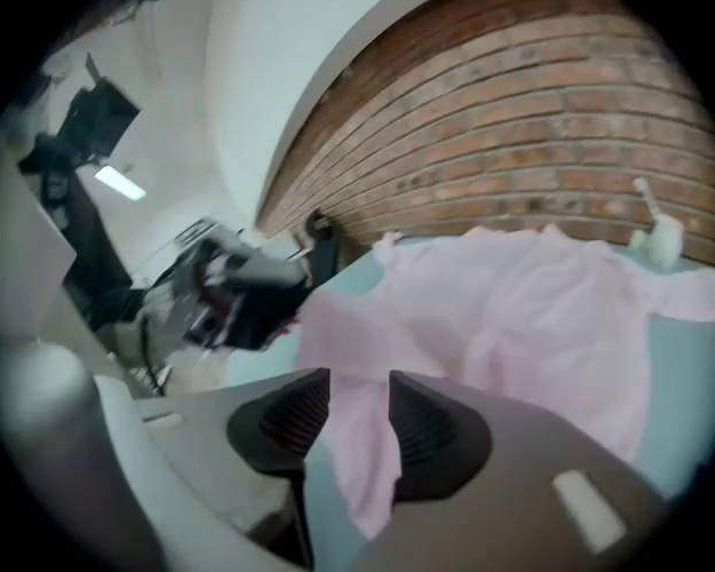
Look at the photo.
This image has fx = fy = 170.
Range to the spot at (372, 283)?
approximately 18.9 inches
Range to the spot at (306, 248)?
approximately 64.2 inches
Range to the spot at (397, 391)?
approximately 3.8 inches
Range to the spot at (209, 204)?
approximately 100.6 inches
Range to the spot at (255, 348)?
approximately 6.3 inches
